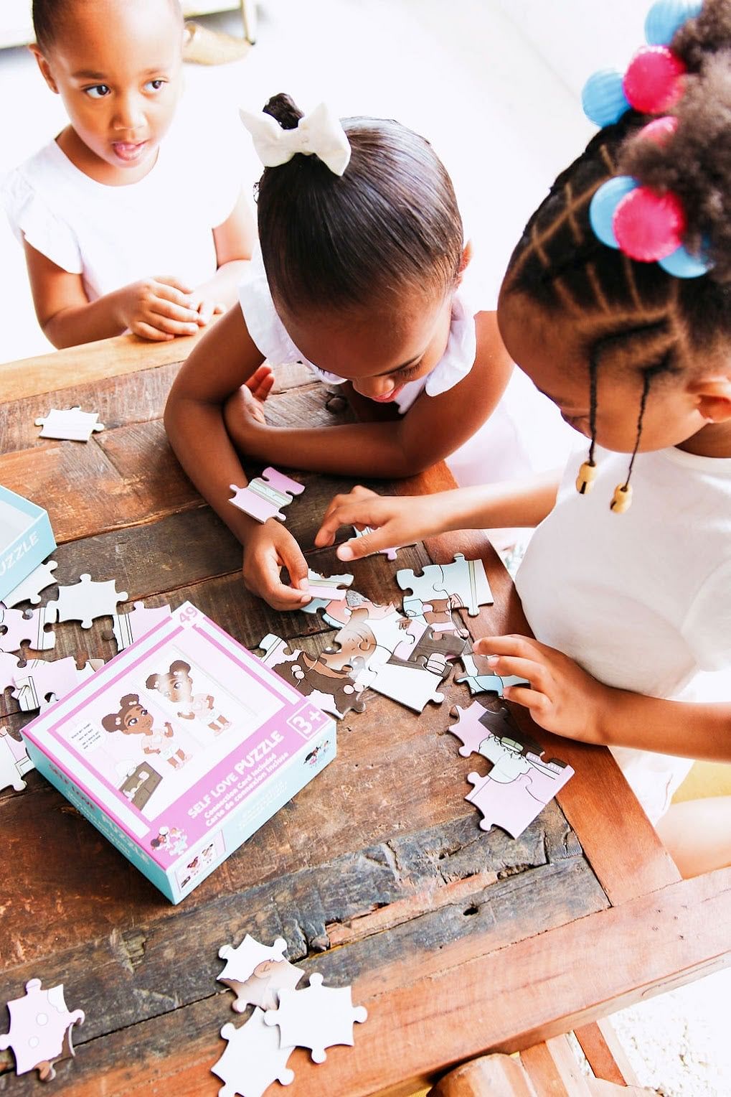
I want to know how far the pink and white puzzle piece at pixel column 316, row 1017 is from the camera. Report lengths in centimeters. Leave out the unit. 76.6
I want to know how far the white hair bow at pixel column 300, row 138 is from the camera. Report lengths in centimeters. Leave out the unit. 83.6
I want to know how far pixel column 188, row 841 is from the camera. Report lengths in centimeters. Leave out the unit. 78.7
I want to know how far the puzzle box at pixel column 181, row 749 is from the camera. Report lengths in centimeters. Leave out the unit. 82.6
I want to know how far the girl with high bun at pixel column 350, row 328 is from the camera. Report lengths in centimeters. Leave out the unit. 88.8
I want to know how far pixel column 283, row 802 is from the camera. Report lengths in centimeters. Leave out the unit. 84.7
